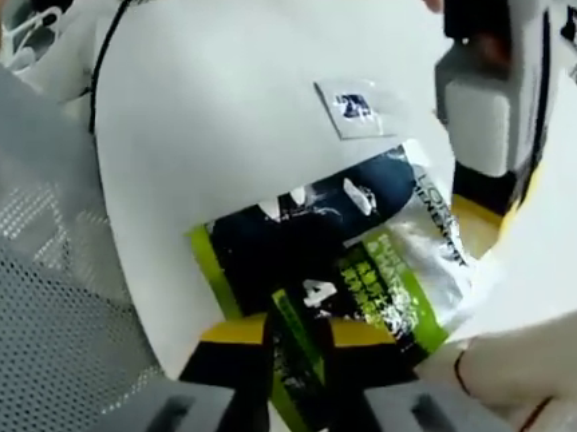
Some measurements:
The distance from the flat sachet pack seen at (x=332, y=261) to the spot at pixel (x=407, y=26) is 33.8 cm.
Measured from the camera, the flat sachet pack seen at (x=332, y=261) is 13.8 cm away.
Taking depth into account, the spot at pixel (x=129, y=22) and the spot at pixel (x=85, y=157) are 19.7 cm apart.
From where the picture was taken, the spot at pixel (x=129, y=22) is about 22.3 cm away.
The estimated depth of the spot at pixel (x=344, y=35) from the camera is 24.2 cm.
For the spot at pixel (x=439, y=130) versus the spot at pixel (x=407, y=26), closer to the camera is the spot at pixel (x=439, y=130).
Looking through the camera, the spot at pixel (x=236, y=12) is about 24.2 cm away.
